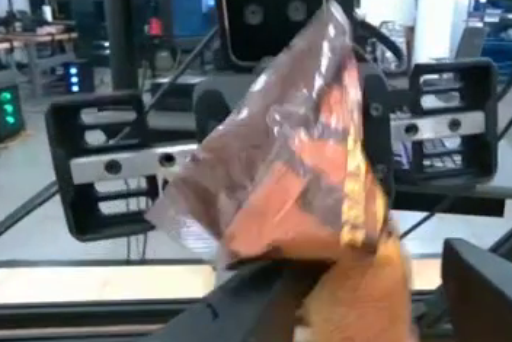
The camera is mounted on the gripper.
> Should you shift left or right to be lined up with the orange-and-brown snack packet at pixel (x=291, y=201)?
Left for the orange-and-brown snack packet at pixel (x=291, y=201).
